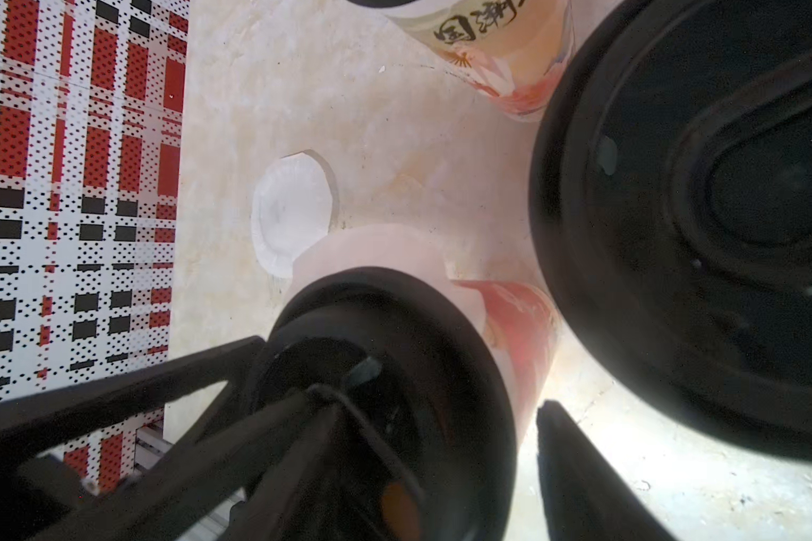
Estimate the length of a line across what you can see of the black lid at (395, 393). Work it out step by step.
Real size ≈ 8.3 cm
Endpoints: (289, 302), (511, 493)
Apparent size = √((511 - 289)² + (493 - 302)²) = 293 px
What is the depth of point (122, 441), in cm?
46.7
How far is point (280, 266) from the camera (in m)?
0.367
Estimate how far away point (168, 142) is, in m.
0.503
